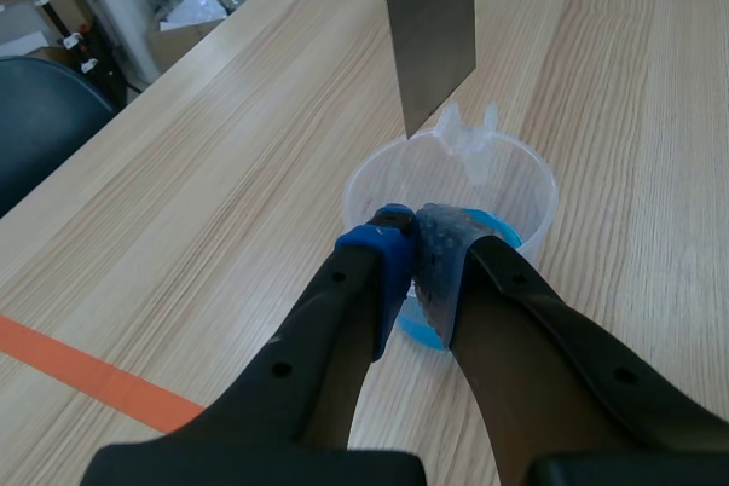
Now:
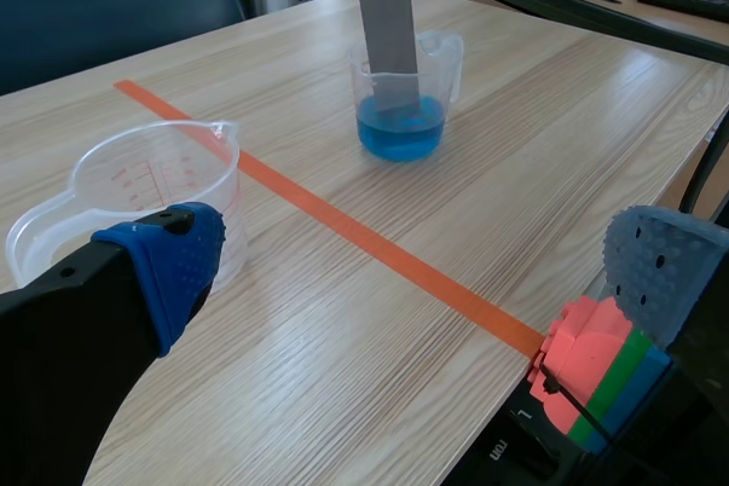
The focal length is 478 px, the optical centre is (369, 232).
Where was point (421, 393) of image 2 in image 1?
out of view
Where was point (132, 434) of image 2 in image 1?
out of view
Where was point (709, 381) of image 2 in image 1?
on the gripper
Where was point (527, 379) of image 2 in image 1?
out of view
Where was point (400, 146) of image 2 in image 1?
hidden
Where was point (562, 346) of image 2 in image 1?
out of view
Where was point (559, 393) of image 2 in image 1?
out of view
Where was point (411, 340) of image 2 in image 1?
out of view
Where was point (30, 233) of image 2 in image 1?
out of view
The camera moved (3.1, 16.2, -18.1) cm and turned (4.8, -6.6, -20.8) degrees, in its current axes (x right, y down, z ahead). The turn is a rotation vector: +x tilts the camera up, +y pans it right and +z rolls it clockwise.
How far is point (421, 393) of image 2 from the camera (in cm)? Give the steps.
Same point in image 1: out of view, so can't triangulate
Depth by eye: about 25.7 cm
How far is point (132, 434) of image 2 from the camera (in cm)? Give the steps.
Same point in image 1: out of view, so can't triangulate
Depth by eye: about 23.8 cm
